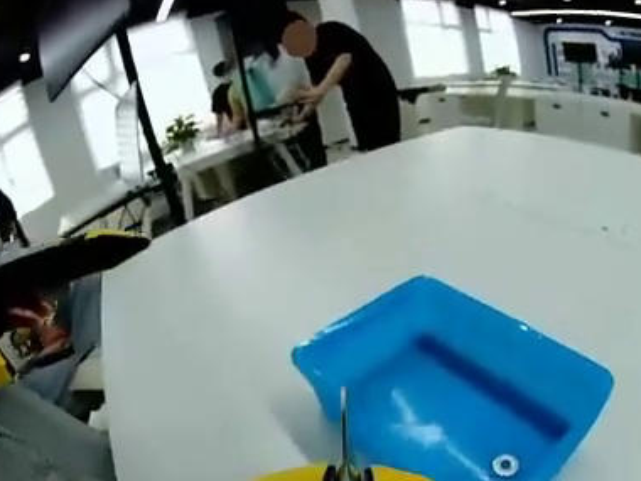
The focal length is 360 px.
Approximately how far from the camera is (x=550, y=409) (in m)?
0.171

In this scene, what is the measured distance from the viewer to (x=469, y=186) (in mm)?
578

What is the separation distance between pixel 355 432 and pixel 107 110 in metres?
4.440

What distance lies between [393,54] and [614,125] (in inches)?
109.51

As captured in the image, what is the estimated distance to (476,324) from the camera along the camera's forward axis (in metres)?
0.221

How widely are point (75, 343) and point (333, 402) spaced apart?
93.2 cm

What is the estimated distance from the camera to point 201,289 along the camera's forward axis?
0.453 meters

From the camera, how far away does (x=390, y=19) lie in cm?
363.0

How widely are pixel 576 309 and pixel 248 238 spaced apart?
47.1cm

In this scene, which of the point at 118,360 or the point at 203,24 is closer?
the point at 118,360

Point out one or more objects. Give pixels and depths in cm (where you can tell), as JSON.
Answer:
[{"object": "tweezers", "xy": [341, 429]}, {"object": "container", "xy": [461, 389], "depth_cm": 21.7}]

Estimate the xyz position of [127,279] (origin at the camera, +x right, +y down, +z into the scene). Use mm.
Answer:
(-344, 57, 566)

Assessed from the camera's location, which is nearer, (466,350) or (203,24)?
(466,350)

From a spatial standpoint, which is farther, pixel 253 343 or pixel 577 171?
pixel 577 171

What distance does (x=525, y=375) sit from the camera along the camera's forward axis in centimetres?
18.8

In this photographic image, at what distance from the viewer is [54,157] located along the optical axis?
3250mm

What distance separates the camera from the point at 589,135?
1.874 meters

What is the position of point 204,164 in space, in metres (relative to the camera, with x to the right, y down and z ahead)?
(-0.686, -0.465, 2.022)
